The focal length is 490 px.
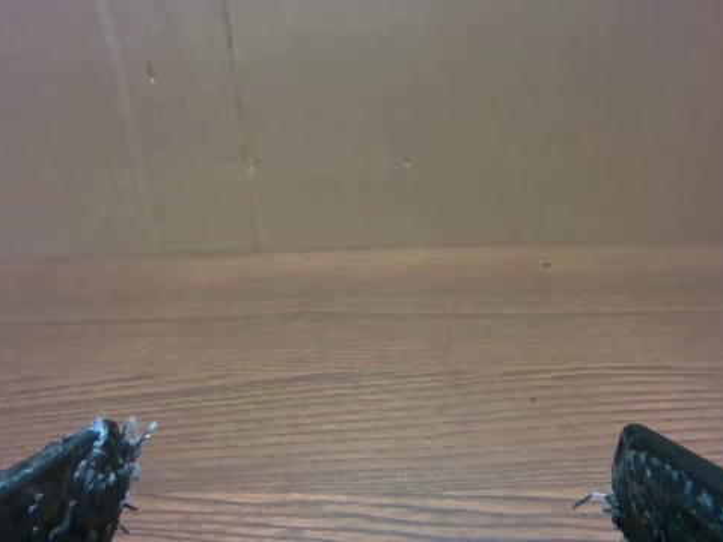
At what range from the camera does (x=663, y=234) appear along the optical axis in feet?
1.988

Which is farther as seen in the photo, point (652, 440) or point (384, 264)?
point (384, 264)

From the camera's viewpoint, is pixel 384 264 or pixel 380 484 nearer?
pixel 380 484

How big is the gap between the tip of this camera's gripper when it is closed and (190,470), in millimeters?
277

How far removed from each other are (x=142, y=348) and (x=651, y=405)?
0.434 metres

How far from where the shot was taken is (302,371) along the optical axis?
0.416 m

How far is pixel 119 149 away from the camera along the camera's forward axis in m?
0.607

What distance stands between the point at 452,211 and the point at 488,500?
0.388 meters

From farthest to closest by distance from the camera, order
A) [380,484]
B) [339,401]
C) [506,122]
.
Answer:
[506,122] > [339,401] > [380,484]

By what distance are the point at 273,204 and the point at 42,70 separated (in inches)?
11.88

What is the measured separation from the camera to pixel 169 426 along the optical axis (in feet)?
1.204

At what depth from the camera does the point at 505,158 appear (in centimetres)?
57.9

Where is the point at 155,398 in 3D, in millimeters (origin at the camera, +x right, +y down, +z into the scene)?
(-164, 102, 397)

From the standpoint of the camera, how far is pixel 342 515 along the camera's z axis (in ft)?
0.948

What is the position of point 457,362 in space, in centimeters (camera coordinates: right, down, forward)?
(8.1, 7.7, 41.3)

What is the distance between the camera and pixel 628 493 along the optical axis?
3.49 inches

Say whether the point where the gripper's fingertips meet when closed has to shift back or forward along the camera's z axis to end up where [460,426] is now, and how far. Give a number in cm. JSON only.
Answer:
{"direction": "forward", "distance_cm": 25.1}

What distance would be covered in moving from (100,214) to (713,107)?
756 millimetres

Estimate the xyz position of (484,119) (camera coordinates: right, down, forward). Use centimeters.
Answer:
(14.3, -17.5, 56.1)

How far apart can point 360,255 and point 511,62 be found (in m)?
0.284

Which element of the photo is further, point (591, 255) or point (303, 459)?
point (591, 255)

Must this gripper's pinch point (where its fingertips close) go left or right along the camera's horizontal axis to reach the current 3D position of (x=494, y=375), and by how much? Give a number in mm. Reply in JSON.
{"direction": "right", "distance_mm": 105}

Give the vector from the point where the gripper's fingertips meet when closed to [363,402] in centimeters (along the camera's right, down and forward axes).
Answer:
(-0.1, 6.7, 28.1)

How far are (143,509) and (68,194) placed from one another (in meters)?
0.481

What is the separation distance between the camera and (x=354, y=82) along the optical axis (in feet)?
1.815

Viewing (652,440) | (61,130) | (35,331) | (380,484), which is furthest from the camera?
(61,130)

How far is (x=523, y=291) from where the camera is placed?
516mm
